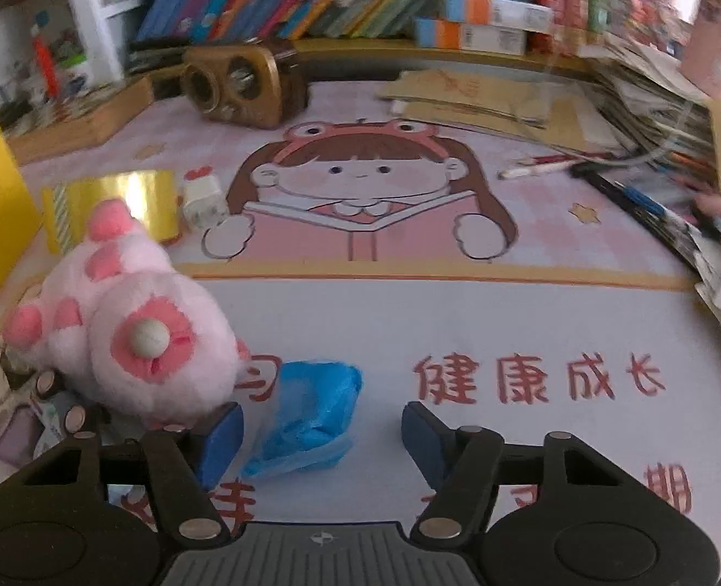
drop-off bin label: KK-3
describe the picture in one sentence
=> A two-fingered gripper is over a cluttered desk with a cartoon girl mat, a small blue wrapped item, a pink plush toy, and books and papers at the back.
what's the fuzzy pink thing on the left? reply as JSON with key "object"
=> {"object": "plush toy"}
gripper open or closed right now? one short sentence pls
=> The gripper is open.
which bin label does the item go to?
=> Bin KK-3
how far away is the pink cartoon desk mat at pixel x=543, y=381 from the camera in this shot
Answer in a sentence.
=> The camera is 17.4 centimetres from the pink cartoon desk mat at pixel x=543, y=381.
